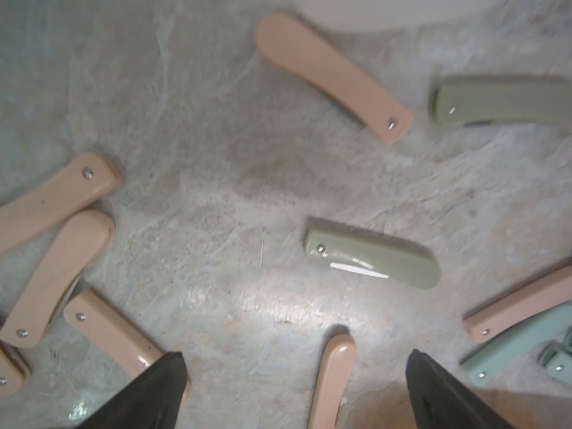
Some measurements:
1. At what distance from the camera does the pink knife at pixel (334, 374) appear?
roughly 16.7 cm
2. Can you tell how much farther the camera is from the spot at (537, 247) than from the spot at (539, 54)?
roughly 2.5 cm
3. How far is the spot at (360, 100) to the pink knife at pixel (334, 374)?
roughly 17.1 cm
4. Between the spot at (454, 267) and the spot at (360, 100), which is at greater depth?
the spot at (454, 267)
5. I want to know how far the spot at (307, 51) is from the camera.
roughly 13.0 cm
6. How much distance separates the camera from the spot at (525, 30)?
roughly 13.9 cm
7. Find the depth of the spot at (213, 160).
roughly 14.7 cm
